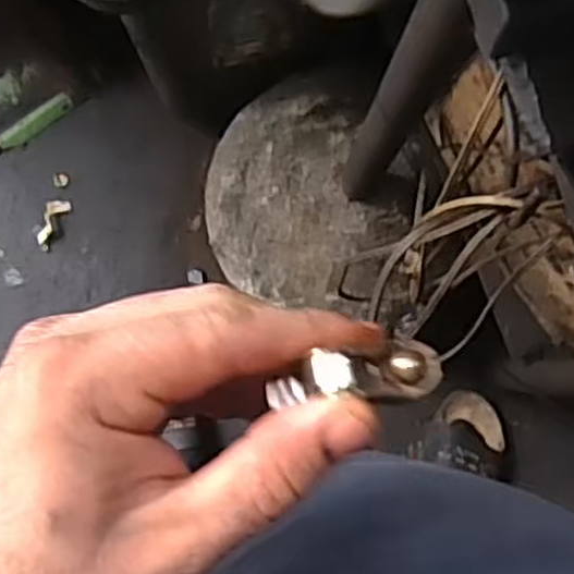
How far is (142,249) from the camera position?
4.506ft

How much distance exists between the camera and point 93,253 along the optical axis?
1379 millimetres

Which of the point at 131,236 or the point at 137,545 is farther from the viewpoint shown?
the point at 131,236

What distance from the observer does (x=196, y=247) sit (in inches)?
53.95

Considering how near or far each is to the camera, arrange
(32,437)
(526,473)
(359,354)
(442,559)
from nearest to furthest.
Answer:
(32,437) < (359,354) < (442,559) < (526,473)

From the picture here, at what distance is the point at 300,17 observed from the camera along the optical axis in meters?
1.060

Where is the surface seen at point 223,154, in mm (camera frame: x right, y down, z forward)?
(-91, -192, 1184)

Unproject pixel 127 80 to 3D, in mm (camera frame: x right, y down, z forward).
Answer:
(-264, -345, 1360)

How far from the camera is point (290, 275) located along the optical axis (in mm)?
1120

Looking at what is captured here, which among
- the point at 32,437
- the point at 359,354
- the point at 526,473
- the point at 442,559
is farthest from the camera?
the point at 526,473

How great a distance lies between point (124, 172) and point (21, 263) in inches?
9.02

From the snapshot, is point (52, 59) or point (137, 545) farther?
point (52, 59)

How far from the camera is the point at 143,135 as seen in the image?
4.476ft

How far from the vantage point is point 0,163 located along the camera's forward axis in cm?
139.3

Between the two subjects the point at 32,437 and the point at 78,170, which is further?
the point at 78,170

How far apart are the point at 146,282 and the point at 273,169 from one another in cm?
36.5

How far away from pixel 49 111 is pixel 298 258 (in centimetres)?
56.2

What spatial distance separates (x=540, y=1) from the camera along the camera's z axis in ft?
0.831

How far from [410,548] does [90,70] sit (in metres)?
1.216

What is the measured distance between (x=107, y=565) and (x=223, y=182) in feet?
3.209

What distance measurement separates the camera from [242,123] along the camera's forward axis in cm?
117.0

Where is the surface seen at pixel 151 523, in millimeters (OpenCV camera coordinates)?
(-32, 56, 202)

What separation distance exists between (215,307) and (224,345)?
12 millimetres
